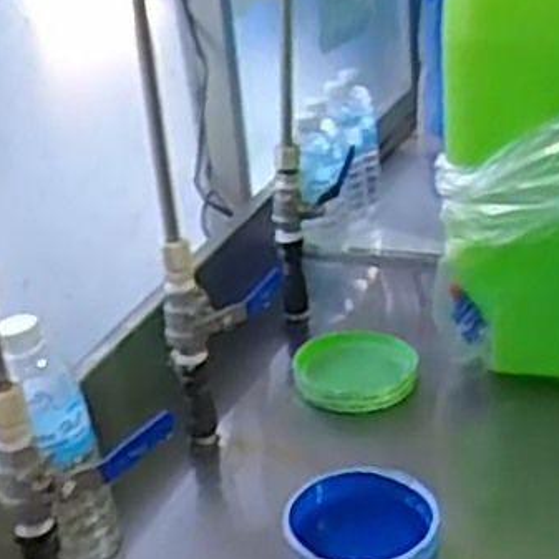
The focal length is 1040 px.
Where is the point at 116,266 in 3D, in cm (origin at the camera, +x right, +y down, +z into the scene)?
(-16.7, -1.3, 109.2)

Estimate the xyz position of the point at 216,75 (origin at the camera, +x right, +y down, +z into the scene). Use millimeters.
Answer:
(-70, -228, 1200)

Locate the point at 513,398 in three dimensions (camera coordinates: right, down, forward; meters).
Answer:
(0.220, 0.112, 0.961)

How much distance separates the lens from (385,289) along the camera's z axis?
1452mm

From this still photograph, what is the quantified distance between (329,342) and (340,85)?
49.9 cm

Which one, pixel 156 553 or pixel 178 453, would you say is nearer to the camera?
pixel 156 553

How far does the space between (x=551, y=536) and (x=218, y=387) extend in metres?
0.59

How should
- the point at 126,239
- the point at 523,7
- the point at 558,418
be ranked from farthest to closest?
the point at 126,239 > the point at 558,418 > the point at 523,7

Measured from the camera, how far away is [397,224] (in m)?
1.52

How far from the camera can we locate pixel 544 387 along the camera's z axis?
97.5 cm

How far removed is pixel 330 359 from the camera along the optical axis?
3.317 feet

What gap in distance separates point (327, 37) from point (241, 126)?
0.27 meters

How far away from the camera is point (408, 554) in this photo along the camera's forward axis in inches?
29.87

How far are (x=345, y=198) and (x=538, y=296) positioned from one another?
1.768ft

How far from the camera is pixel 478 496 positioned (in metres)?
0.88

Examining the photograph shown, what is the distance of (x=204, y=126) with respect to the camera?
1.22 metres

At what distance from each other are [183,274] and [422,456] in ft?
0.87

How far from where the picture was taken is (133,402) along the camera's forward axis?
0.95 m

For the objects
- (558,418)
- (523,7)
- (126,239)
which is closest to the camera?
(523,7)

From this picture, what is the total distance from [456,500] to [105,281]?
444mm

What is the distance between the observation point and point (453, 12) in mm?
855

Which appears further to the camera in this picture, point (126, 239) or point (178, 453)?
point (126, 239)

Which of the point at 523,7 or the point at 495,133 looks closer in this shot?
the point at 523,7
